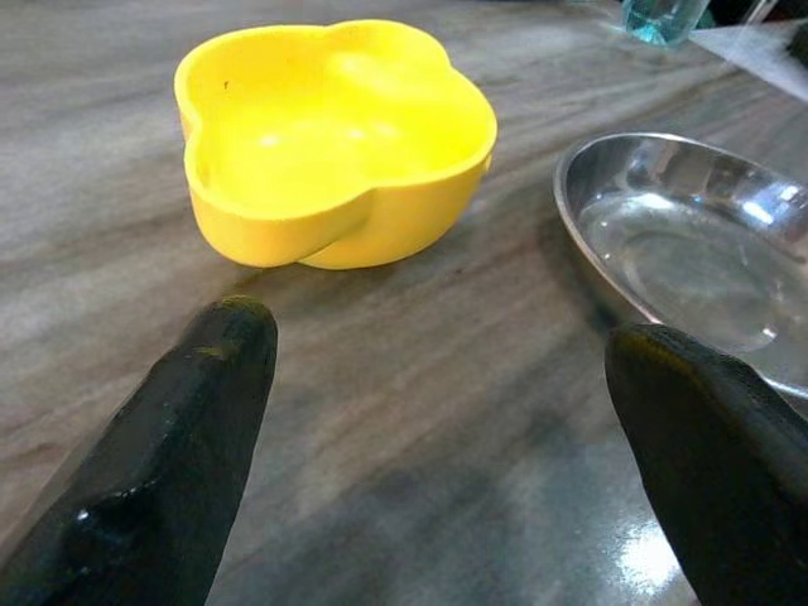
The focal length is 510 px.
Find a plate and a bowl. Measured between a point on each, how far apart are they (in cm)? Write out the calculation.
Plate: at (695, 254), depth ≈ 23.2 cm
Bowl: at (331, 139), depth ≈ 21.6 cm
Gap across the image ≈ 17.0 cm
Depth gap = 23.2 - 21.6 = 1.6 cm
Straight-line distance = √(gap across the image² + depth gap²) = √(17.0² + 1.6²) = 17.1 cm
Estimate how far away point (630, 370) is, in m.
0.09
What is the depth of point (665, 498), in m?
0.08
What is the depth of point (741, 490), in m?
0.06
